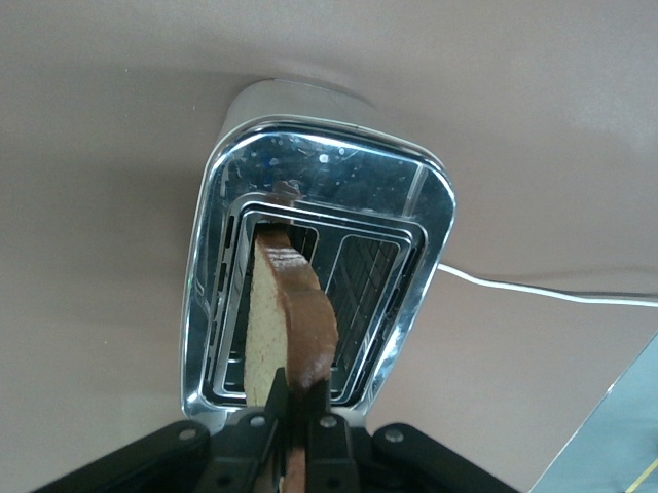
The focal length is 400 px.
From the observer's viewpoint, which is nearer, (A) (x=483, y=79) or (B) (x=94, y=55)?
(B) (x=94, y=55)

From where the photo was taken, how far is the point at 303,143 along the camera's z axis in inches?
8.13

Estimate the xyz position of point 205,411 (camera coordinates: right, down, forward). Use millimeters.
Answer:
(-92, 119, 288)

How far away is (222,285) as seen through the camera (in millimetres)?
242

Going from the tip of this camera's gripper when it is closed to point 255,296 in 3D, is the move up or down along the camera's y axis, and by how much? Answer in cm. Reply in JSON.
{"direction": "up", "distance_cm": 3.4}

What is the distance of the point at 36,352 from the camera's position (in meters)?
0.46

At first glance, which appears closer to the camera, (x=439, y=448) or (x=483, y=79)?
(x=439, y=448)

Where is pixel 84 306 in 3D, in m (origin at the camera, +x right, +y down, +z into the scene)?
(-0.274, 0.065, 0.438)

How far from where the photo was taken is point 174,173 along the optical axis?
15.08 inches

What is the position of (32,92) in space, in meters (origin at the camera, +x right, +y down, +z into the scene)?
(-0.253, -0.131, 0.333)

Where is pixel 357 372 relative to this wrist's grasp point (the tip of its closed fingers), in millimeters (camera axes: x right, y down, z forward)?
(30, 35, 138)

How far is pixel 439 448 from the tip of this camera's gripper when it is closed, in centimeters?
7.1

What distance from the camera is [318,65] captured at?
14.03 inches

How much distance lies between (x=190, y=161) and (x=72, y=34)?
132mm

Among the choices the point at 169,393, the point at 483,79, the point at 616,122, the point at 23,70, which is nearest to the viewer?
the point at 23,70

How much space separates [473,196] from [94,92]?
386mm

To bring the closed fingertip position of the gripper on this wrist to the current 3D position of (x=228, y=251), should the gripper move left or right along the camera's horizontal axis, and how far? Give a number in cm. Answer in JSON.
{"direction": "left", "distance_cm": 4.9}

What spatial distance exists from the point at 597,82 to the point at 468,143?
0.470ft

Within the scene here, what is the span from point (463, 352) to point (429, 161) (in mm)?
416

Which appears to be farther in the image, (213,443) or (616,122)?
(616,122)

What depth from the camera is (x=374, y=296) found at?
27.4cm

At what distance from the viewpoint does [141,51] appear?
330 millimetres

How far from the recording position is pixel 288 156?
8.19 inches

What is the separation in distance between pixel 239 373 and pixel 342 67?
27.6 cm

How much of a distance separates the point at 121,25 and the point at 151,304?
28.0cm

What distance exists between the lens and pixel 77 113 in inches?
13.59

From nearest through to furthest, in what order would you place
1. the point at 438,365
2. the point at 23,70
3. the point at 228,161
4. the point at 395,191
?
the point at 228,161 → the point at 395,191 → the point at 23,70 → the point at 438,365
